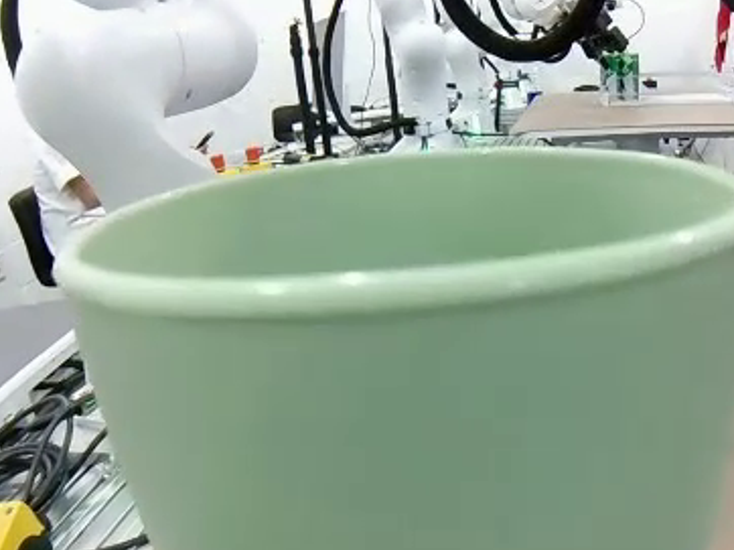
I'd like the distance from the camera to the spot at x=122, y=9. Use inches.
24.7 in.

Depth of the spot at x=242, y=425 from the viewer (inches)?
2.4 in.

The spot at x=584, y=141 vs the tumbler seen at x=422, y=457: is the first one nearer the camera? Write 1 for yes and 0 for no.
0

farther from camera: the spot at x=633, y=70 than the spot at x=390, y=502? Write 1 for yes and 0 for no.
1

